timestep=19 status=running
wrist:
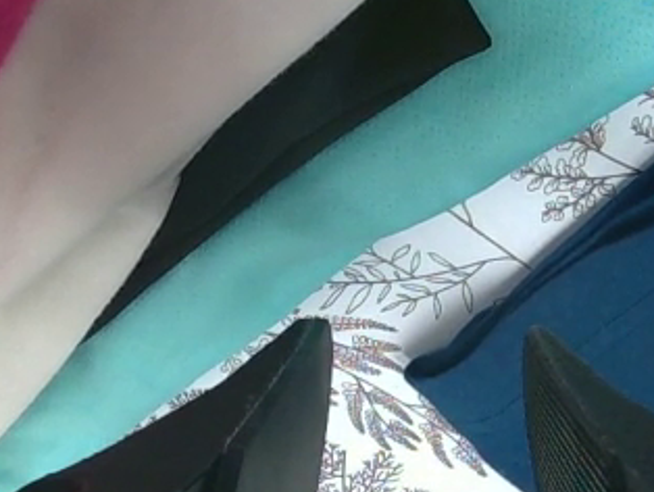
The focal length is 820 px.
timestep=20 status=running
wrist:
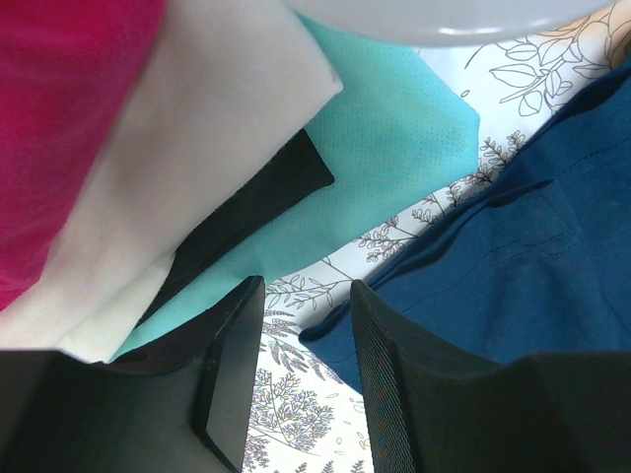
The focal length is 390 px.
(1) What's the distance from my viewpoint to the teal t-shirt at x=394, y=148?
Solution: ~5 inches
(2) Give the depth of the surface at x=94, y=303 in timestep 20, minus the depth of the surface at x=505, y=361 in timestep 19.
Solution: -2 inches
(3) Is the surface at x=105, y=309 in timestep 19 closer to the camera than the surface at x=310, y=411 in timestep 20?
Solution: yes
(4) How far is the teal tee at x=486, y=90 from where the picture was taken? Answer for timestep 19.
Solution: ~6 inches
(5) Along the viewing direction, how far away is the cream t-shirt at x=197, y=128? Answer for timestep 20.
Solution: ~4 inches
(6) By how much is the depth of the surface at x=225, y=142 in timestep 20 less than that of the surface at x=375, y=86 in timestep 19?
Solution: 2 inches
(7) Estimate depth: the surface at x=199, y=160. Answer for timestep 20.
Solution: ~4 inches
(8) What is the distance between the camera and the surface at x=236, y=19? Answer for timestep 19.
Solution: ~5 inches
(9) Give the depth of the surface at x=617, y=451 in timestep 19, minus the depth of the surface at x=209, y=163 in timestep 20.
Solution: -1 inch
